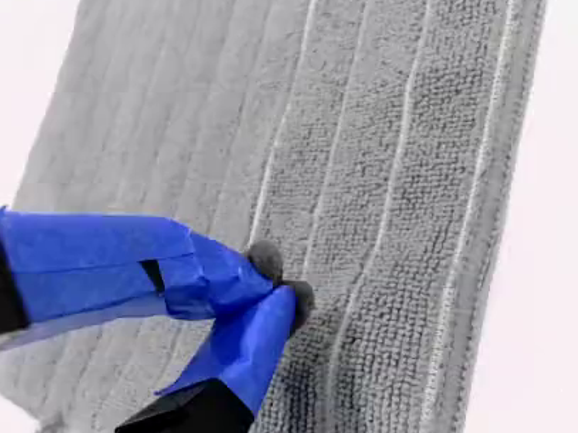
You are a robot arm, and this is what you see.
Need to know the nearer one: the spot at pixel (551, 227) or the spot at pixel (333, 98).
The spot at pixel (551, 227).
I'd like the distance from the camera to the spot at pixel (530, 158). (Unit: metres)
Around 0.126 metres.
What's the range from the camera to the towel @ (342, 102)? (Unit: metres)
Around 0.159 metres.
